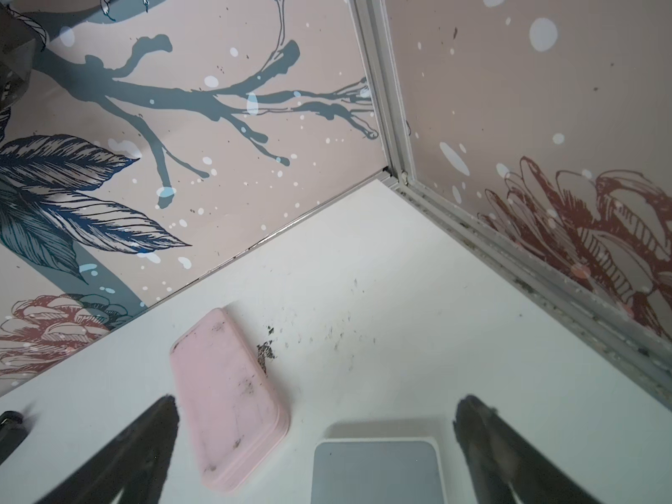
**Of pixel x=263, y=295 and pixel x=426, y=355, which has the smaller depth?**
pixel x=426, y=355

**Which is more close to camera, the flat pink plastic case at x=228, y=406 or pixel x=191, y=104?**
flat pink plastic case at x=228, y=406

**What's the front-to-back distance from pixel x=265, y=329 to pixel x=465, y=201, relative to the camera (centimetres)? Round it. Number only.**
8

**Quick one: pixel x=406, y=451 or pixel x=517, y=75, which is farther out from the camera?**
pixel x=517, y=75

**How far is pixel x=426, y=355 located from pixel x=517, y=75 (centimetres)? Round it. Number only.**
26

